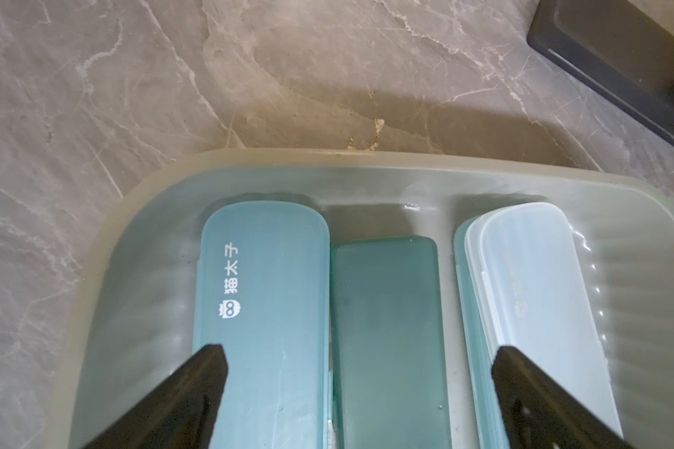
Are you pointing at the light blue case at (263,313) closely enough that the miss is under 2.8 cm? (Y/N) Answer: N
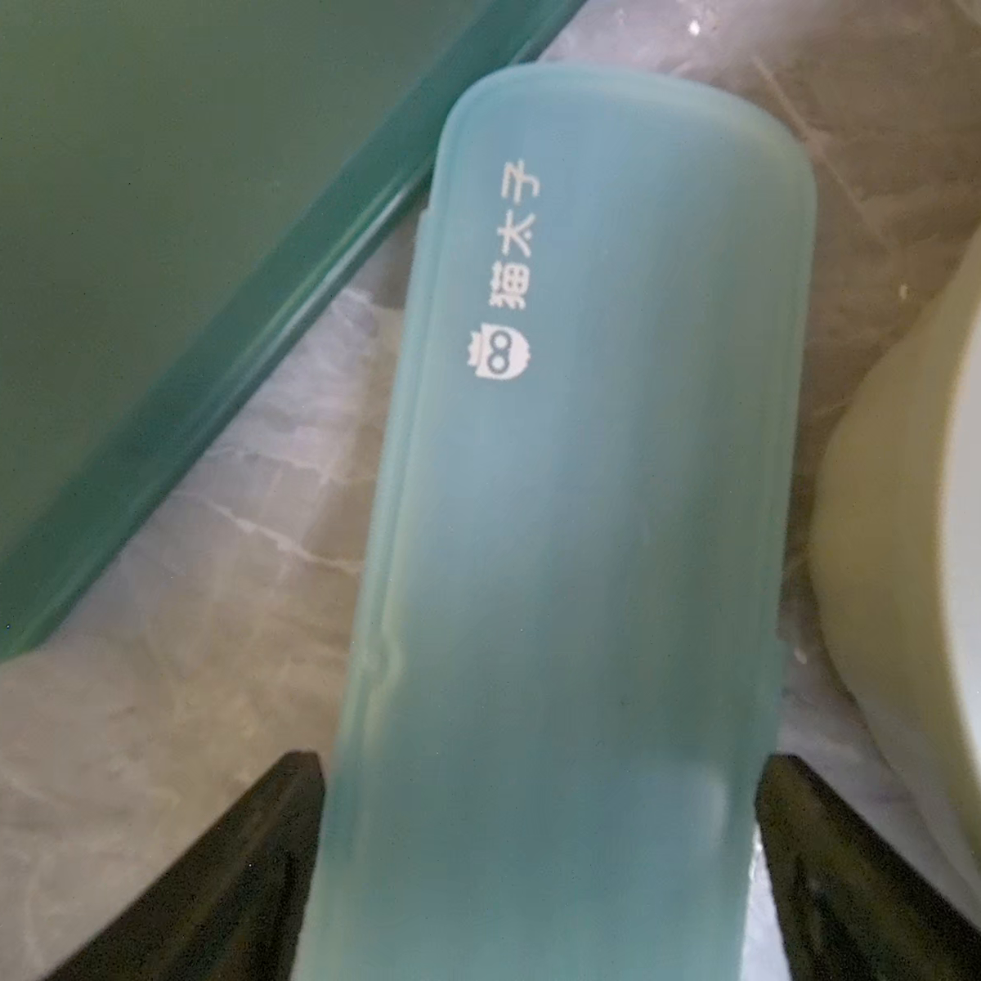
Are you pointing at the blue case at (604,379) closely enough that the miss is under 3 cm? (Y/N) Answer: N
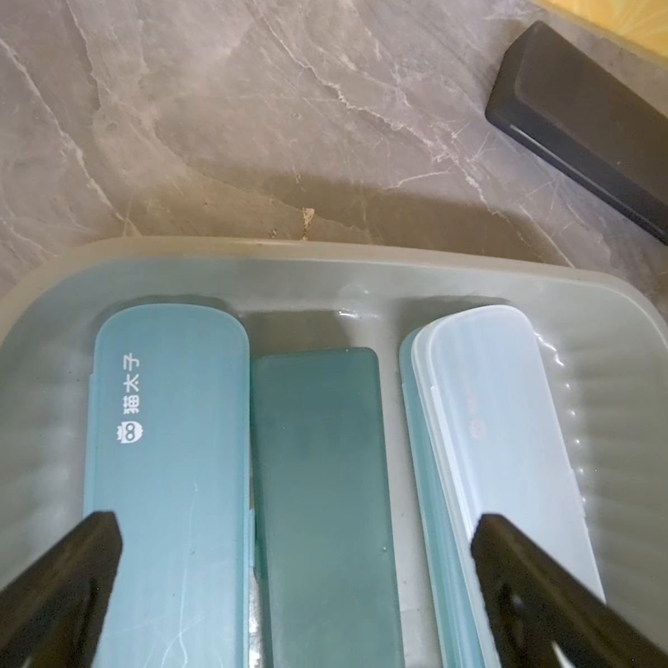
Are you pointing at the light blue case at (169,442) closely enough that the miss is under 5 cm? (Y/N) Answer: N
